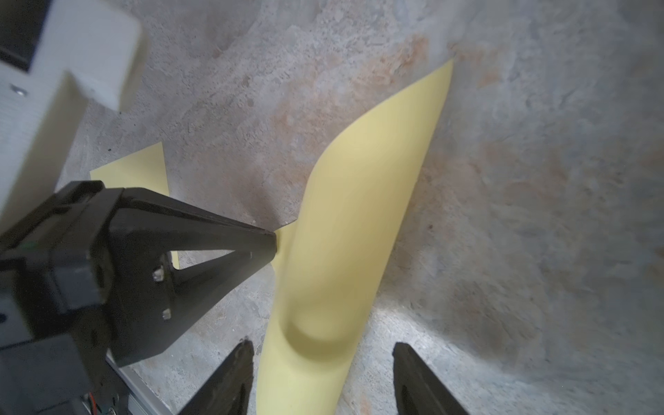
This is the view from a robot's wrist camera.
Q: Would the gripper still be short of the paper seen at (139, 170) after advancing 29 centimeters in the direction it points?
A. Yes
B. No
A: B
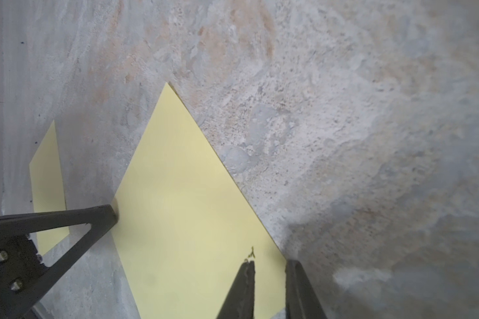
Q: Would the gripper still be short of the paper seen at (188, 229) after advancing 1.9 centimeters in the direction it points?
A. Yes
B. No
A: A
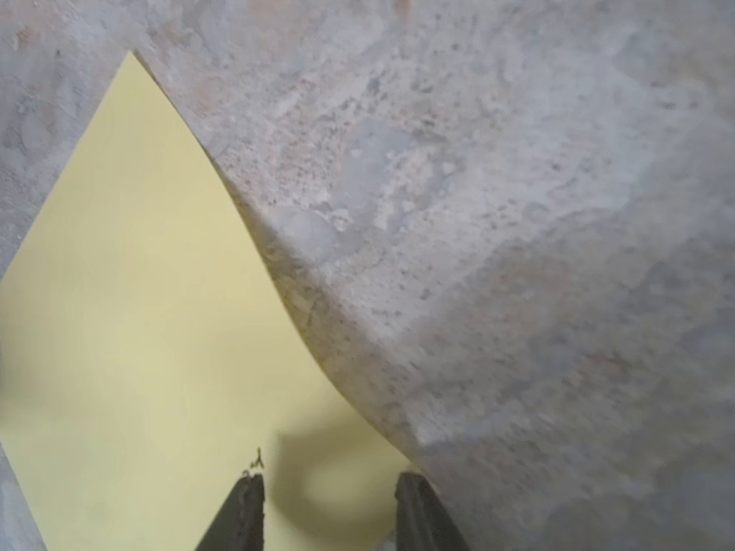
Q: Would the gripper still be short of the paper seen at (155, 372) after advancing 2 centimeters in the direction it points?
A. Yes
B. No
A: A
